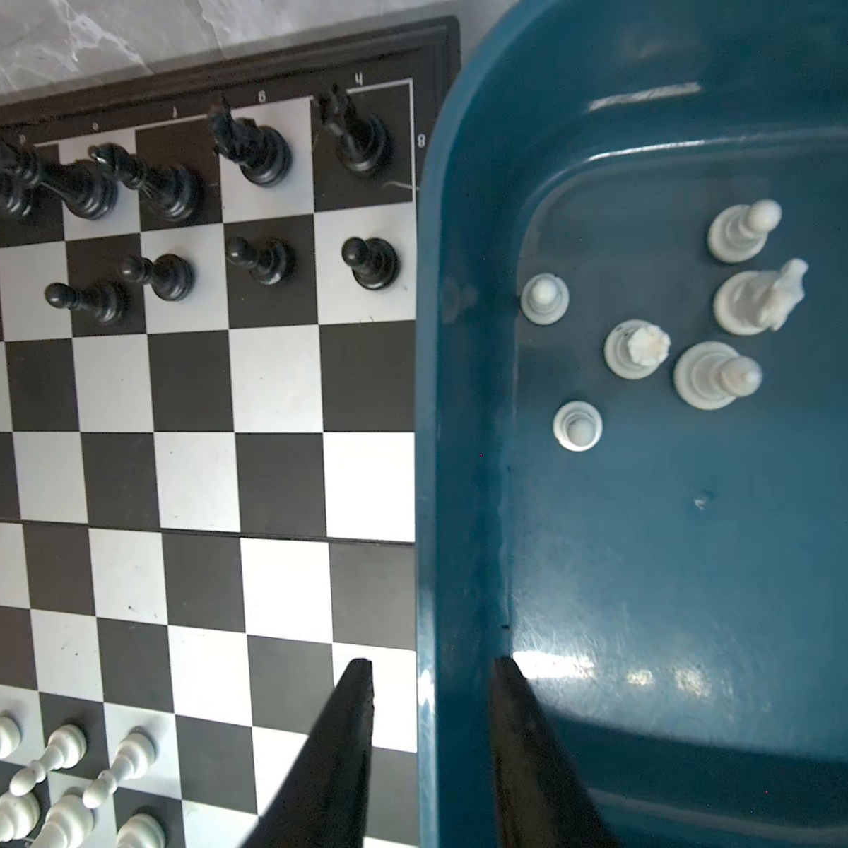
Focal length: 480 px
<question>In a selfie-style mirrored version of this photo, is the white pawn @ (x=740, y=227) on the right side?</question>
<answer>No</answer>
<question>Which side edge of the image is the small black pawn @ (x=165, y=275) close to, right or left?</question>
<answer>Left</answer>
<question>Would the right arm have the shorter reach to the small black pawn @ (x=165, y=275), if arms stood at the photo's left and right edges?</question>
<answer>No</answer>
<question>In a left-to-right mirrored copy of this picture, which half holds the white pawn @ (x=740, y=227): left or right?</question>
<answer>Left</answer>
